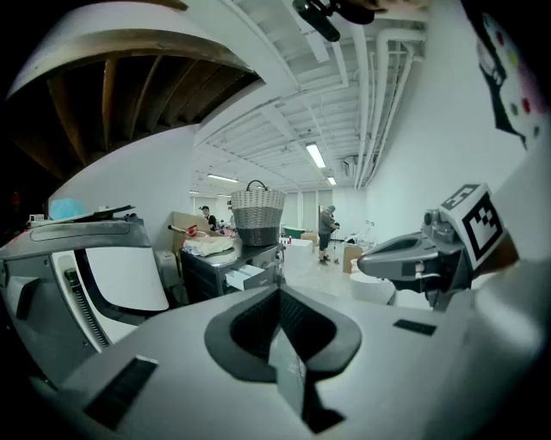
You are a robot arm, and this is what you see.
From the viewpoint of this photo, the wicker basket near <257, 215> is 0.90 metres away.
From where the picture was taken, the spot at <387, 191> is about 2.09 metres away.
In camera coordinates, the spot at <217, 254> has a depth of 0.72 metres.
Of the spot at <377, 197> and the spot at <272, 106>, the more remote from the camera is the spot at <377, 197>.
